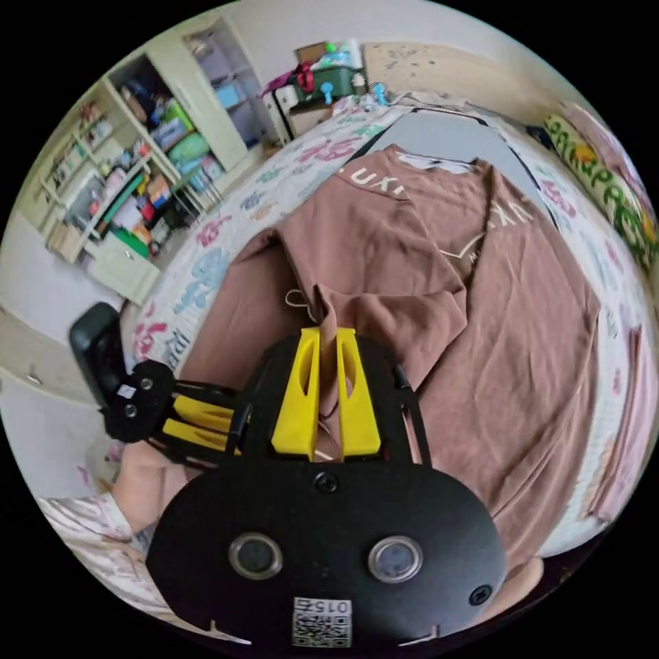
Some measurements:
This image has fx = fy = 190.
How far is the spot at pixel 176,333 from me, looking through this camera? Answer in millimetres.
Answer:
About 444 millimetres.
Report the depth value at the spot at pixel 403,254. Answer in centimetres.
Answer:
About 31.3 centimetres.
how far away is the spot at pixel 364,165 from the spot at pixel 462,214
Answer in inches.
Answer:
About 13.0 inches.
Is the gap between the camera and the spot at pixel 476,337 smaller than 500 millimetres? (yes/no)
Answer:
Yes.
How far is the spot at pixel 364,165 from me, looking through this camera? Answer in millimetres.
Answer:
About 438 millimetres.
